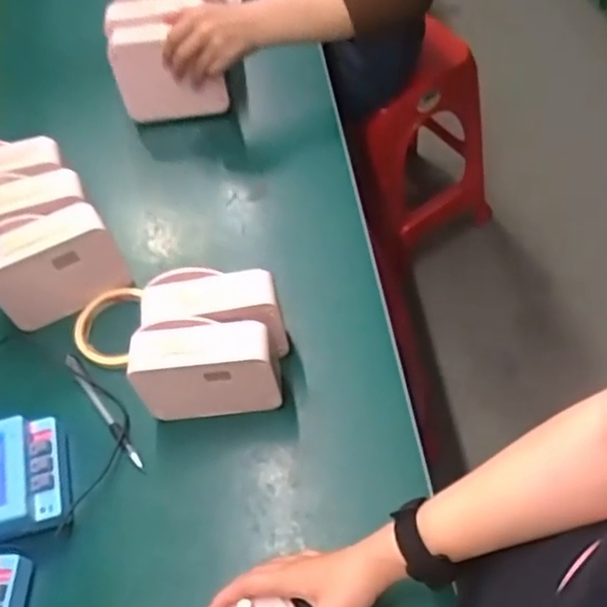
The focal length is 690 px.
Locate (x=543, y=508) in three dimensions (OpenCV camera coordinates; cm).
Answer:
(15.7, 13.4, 42.2)

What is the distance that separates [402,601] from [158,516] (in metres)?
0.24

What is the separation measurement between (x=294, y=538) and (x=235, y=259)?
1.073 feet

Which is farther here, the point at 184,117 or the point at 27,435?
the point at 184,117

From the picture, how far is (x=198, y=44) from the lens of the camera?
0.84 metres

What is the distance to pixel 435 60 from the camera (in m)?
1.32

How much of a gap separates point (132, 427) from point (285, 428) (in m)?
0.15

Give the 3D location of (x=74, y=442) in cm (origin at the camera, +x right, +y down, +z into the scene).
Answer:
(-21.8, 13.7, 68.3)

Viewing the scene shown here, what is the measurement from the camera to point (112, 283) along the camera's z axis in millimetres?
762

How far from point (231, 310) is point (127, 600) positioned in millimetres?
272

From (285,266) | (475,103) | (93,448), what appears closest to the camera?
(93,448)

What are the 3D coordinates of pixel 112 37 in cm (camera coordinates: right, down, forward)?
(-21.8, -30.6, 88.2)

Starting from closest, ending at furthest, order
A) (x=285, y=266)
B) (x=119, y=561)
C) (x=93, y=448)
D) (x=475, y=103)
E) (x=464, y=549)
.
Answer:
(x=464, y=549), (x=119, y=561), (x=93, y=448), (x=285, y=266), (x=475, y=103)

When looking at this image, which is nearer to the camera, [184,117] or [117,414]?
[117,414]

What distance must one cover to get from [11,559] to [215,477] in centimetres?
18.2

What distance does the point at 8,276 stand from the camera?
70.6 centimetres

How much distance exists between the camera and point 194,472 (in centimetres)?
65.9

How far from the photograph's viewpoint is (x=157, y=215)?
2.773ft

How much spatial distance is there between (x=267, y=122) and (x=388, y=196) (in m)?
0.54

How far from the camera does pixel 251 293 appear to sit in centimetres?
65.8

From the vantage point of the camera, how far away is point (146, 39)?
34.50 inches

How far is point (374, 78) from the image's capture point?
127.1 cm
